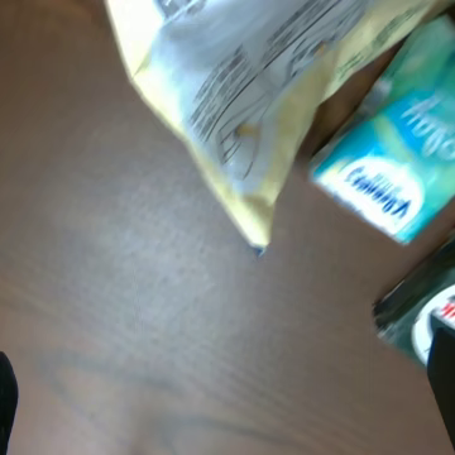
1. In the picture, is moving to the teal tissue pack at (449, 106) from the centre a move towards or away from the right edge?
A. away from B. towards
B
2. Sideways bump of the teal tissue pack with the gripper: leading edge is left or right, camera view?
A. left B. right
B
